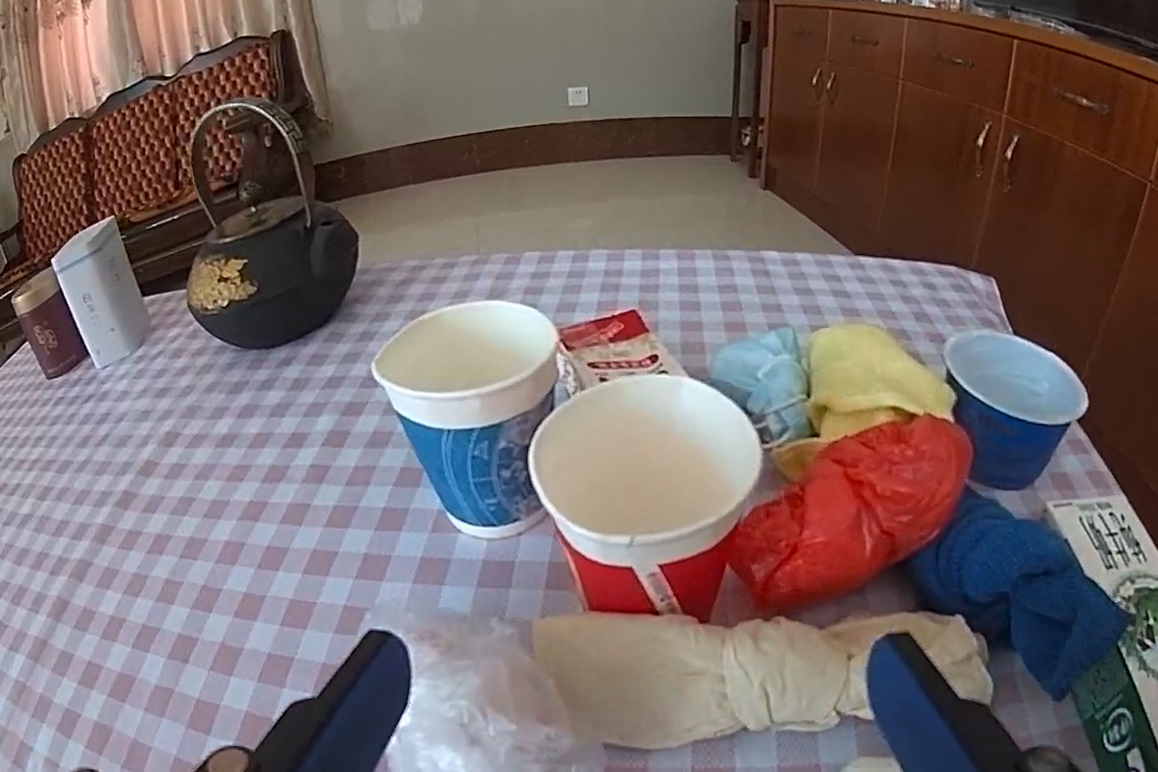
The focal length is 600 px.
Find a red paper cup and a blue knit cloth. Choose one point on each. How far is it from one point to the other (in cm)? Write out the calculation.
Red paper cup: at (650, 499), depth: about 16.6 cm
Blue knit cloth: at (1014, 588), depth: about 16.9 cm
Gap in the image plane: about 12.7 cm
Depth gap = 16.9 - 16.6 = 0.3 cm
Total distance = sqrt(gap in the image plane^2 + depth gap^2) = sqrt(12.7^2 + 0.3^2) = 12.7 cm
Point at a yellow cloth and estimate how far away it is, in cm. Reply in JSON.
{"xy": [866, 382], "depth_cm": 25.3}
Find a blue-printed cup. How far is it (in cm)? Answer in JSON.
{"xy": [474, 419], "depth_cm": 20.8}
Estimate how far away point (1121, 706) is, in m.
0.151
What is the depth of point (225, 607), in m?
0.228
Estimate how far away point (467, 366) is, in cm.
24.6
